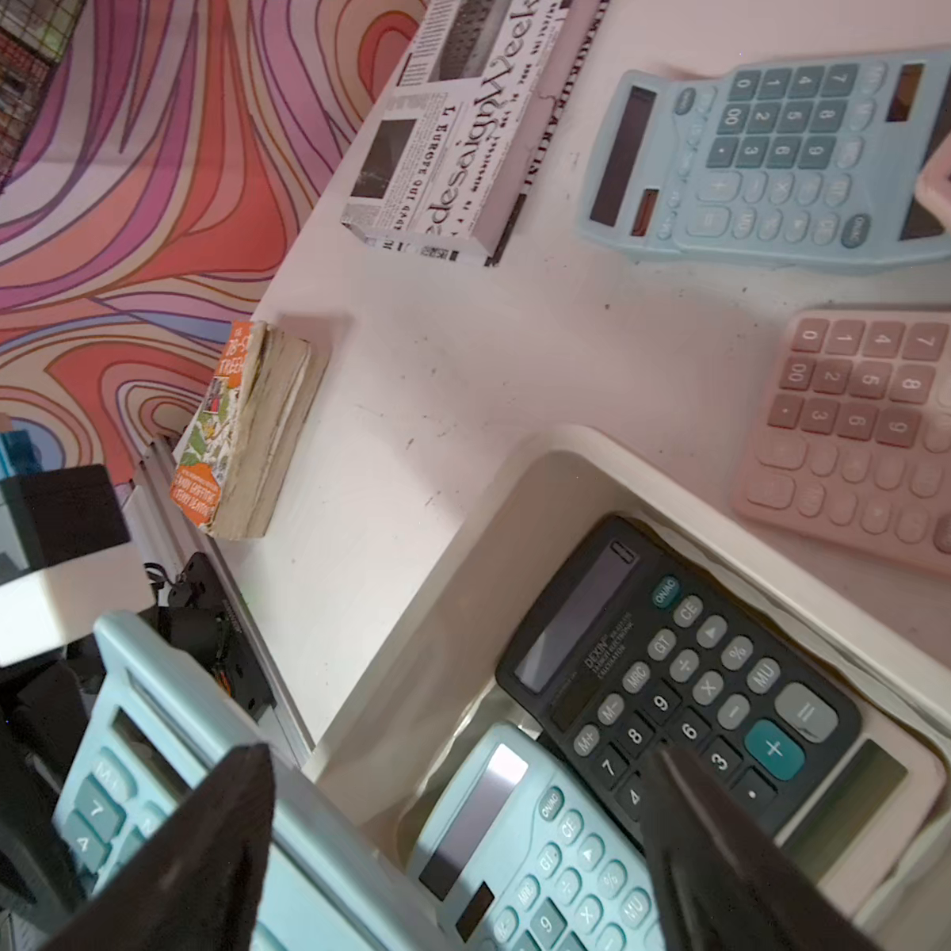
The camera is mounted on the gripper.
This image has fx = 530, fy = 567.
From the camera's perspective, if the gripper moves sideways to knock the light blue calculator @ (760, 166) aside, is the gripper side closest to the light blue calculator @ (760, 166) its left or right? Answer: right
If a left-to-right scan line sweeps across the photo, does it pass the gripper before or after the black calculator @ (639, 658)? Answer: before
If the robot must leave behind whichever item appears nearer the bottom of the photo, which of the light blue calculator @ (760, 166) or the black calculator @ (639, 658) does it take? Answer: the light blue calculator
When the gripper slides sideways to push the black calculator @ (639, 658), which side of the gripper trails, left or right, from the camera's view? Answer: left
